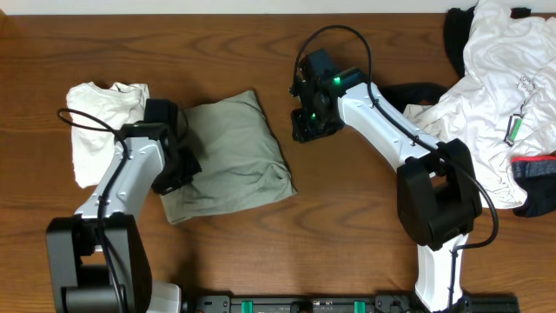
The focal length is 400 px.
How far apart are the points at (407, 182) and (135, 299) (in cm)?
34.8
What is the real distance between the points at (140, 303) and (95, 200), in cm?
13.4
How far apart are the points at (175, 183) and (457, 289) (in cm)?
53.8
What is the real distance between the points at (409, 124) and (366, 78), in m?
0.126
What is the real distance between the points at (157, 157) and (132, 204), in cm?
11.3
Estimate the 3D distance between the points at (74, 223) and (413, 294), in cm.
57.0
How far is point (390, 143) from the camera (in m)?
0.542
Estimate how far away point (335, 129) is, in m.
0.828
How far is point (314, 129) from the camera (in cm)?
80.5
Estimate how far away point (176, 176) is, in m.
0.760
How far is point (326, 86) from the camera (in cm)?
64.9
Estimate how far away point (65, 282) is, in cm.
44.0
